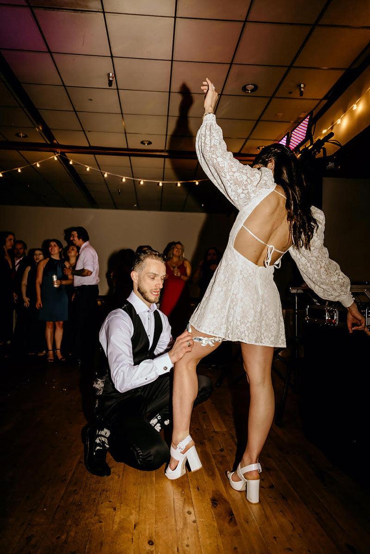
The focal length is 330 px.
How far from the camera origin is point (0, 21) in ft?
10.0

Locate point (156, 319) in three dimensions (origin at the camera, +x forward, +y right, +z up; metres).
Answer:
(1.83, -0.16, -0.24)

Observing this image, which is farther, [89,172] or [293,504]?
[89,172]

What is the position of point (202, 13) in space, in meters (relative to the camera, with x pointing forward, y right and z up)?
(2.87, 0.15, 2.31)

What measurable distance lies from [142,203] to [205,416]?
20.7ft

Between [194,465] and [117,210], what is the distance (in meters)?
7.66

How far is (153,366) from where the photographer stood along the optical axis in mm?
1375

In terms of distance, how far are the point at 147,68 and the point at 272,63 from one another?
1.33 metres

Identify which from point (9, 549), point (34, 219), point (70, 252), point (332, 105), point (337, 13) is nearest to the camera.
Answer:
point (9, 549)

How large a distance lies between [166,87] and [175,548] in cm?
418

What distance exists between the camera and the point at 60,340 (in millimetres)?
4527

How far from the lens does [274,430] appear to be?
2217mm

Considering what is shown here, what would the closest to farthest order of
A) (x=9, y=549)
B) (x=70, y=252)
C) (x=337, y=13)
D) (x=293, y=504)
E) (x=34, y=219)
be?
(x=9, y=549) < (x=293, y=504) < (x=337, y=13) < (x=70, y=252) < (x=34, y=219)

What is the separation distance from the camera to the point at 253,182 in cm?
124

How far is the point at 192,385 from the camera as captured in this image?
1.42 meters

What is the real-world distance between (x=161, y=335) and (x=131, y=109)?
11.6 ft

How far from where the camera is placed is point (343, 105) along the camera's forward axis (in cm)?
403

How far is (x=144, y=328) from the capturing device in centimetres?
173

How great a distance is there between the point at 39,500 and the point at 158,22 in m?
3.65

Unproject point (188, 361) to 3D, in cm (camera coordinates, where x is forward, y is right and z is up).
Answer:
(141, 1, -36)

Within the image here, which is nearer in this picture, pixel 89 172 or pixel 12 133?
pixel 12 133

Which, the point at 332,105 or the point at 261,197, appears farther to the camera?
the point at 332,105

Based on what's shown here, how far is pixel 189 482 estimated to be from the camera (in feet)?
5.12
